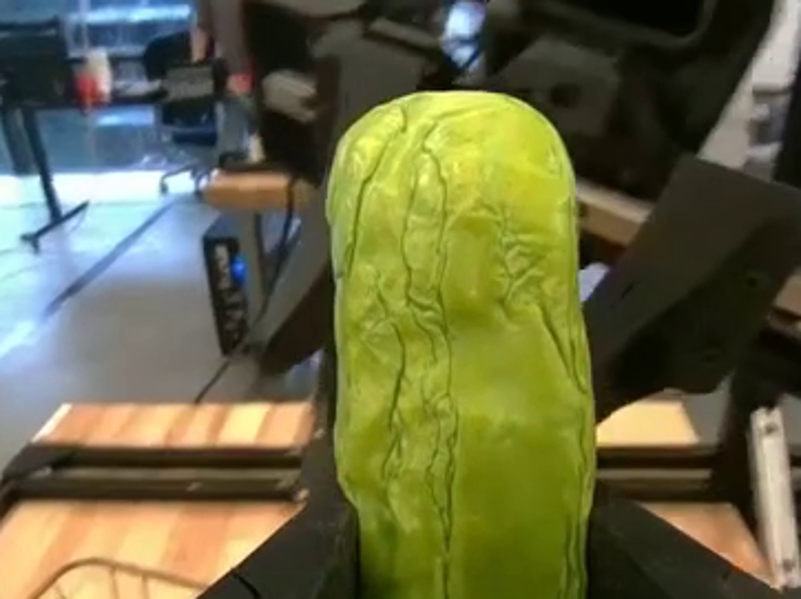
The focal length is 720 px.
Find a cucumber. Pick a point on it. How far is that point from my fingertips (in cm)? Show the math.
Where the fingertips would meet: pixel (454, 517), depth ~ 11.0 cm
Cucumber: pixel (465, 432), depth ~ 9.1 cm
Forward = object depth - fingertip depth = 9.1 - 11.0 = -1.9 cm
Right of the fingertips ~ 0.0 cm
Down from the fingertips ~ -1.4 cm
Distance = sqrt(forward**2 + right**2 + down**2) = sqrt((-1.9)**2 + 0.0**2 + (-1.4)**2) = 2.4 cm
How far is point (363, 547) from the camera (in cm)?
9.5
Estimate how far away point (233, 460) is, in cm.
77.5
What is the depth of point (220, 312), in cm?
292.1
